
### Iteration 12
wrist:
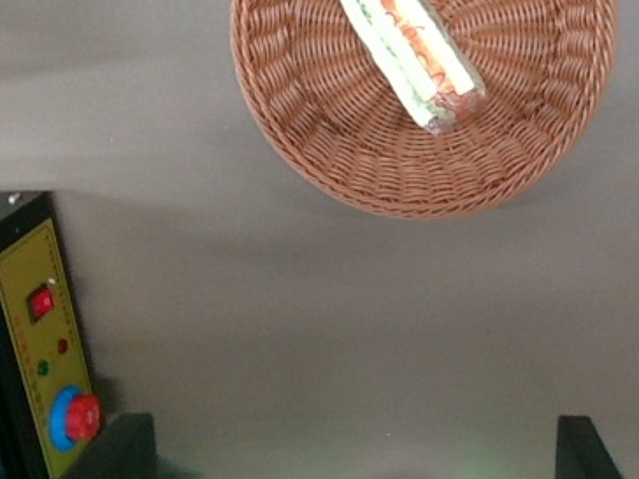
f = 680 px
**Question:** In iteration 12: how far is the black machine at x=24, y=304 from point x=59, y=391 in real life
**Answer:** 106 millimetres

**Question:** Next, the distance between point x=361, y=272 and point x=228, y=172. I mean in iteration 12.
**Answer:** 153 millimetres


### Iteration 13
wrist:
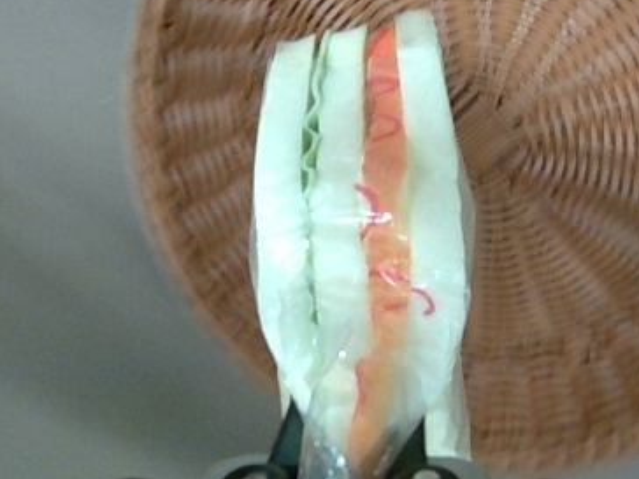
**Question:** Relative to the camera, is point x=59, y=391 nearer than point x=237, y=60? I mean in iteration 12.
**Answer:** no

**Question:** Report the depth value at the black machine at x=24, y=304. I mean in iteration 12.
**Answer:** 611 millimetres


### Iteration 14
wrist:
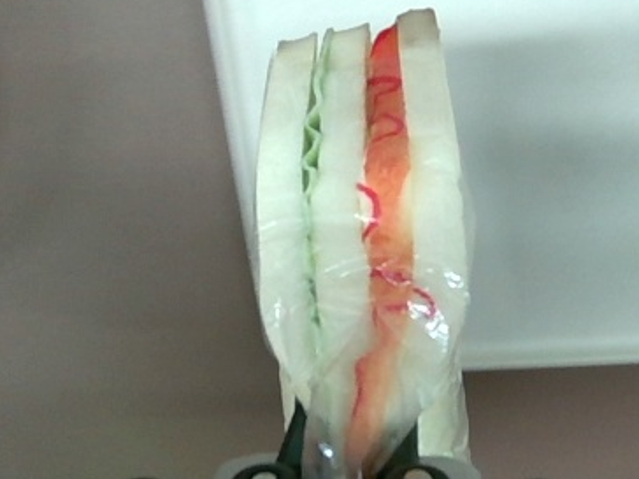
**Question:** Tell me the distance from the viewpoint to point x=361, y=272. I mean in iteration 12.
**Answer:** 653 millimetres

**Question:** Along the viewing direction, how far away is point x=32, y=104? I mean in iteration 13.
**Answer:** 374 millimetres

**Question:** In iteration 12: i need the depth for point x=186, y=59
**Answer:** 595 millimetres

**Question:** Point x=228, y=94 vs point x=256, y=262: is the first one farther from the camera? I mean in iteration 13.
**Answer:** yes

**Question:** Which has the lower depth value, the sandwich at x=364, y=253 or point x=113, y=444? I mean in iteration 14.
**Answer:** the sandwich at x=364, y=253

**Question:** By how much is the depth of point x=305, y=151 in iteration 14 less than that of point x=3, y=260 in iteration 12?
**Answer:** 436 millimetres

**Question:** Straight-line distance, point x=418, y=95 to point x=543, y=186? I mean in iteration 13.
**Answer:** 172 millimetres

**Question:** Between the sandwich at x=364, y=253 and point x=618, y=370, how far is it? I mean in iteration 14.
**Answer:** 342 millimetres

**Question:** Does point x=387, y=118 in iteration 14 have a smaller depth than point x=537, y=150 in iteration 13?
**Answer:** yes

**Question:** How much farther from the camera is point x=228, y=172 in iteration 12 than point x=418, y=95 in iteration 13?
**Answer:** 486 millimetres

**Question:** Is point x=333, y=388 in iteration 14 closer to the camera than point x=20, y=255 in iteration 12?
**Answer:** yes

